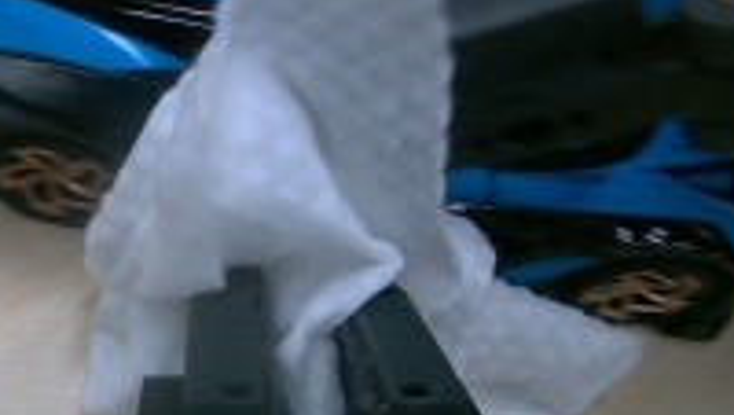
What's the camera depth reading for the white wet wipe located at column 302, row 156? Answer in centimetres. Digits only.
7.9
What's the distance from my viewpoint to the surface at column 346, row 380? Answer in centimetres. Digits only.
7.4
Give the depth of the surface at column 321, row 192 relative to the camera. Answer in centimetres. Digits only.
8.0
Give the depth of the surface at column 394, row 200 relative to the camera. Answer in centimetres. Digits only.
8.5
What's the camera depth reading for the surface at column 335, row 332? Answer in centimetres. Digits only.
8.0
the camera and the surface at column 34, row 20 less than 5 cm apart? Yes or no?
no
